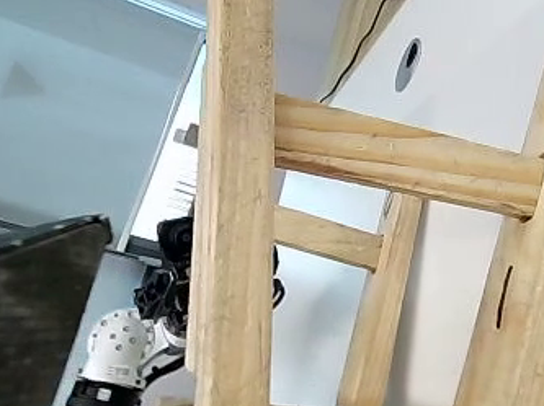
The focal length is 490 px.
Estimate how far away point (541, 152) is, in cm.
20.3
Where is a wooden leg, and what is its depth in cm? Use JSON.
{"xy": [365, 379], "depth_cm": 30.0}
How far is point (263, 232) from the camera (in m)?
0.128
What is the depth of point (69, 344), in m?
0.083
